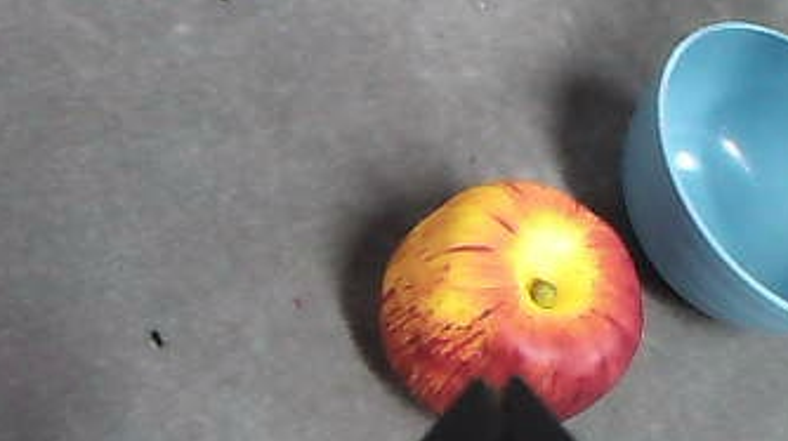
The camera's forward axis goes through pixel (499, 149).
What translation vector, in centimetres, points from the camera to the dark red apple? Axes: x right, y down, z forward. (0.4, 4.1, 30.2)
